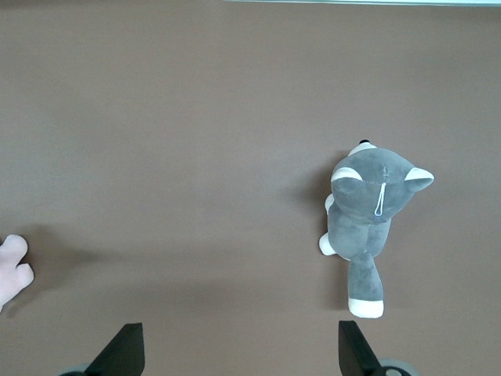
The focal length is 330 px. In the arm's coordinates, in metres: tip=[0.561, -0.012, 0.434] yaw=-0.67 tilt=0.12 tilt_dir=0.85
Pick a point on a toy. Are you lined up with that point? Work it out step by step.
Toy: at (374, 182)
Spot straight below the gripper: (253, 240)
Gap right in the image: about 0.168 m
Gap up in the image: about 0.094 m
Image right, in the arm's axes = (cos(yaw), sin(yaw)) = (cos(-0.67), sin(-0.67)) = (0.784, -0.621)
Image up, in the arm's axes = (-sin(yaw), cos(yaw)) = (0.621, 0.784)
Move = gap right * image right + gap up * image up = 0.168 * (0.784, -0.621) + 0.094 * (0.621, 0.784) = (0.190, -0.031) m
New position = tip + move = (0.561, -0.012) + (0.190, -0.031) = (0.751, -0.043) m
Length of the move = sqrt(0.190^2 + (-0.031)^2) = 0.193 m
Lined up (within 0.02 m)? 0.193 >= 0.02, so no
